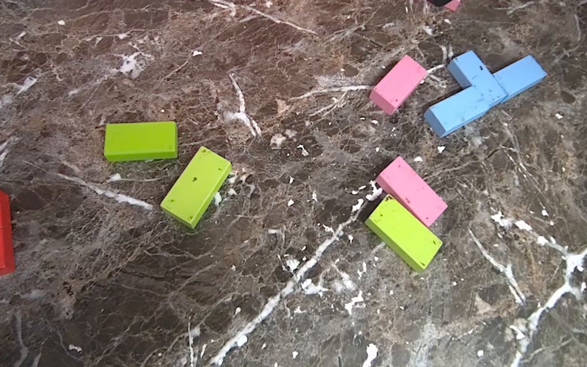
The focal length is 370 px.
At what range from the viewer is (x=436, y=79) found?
15.63 inches

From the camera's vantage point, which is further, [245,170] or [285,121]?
[285,121]

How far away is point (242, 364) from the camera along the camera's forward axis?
277 millimetres

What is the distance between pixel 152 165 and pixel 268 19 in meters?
0.196

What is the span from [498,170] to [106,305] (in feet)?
1.212

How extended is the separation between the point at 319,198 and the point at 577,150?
0.931 feet

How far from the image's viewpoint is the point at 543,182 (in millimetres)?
362

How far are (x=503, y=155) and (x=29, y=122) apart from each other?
0.450 meters

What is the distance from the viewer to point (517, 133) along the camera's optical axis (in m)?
0.381

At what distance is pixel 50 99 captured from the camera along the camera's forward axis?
1.121 feet

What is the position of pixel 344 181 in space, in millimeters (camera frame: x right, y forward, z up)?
(47, 341, 2)

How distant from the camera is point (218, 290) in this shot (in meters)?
0.295

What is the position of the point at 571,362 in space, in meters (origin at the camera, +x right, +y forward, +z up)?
(0.232, 0.301, -0.139)

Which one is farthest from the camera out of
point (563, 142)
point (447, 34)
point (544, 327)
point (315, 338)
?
point (447, 34)

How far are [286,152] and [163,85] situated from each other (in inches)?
5.27

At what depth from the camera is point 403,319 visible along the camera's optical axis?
30.1 cm

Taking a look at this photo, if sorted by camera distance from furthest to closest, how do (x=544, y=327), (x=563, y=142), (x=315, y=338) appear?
(x=563, y=142) > (x=544, y=327) > (x=315, y=338)

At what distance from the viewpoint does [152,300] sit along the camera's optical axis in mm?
287

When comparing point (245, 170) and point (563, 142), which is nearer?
point (245, 170)

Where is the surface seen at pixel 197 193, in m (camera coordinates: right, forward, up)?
(-0.079, 0.309, -0.008)

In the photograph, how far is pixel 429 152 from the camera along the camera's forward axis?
1.189 feet

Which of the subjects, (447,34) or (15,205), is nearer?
(15,205)

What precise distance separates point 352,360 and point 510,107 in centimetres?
30.1
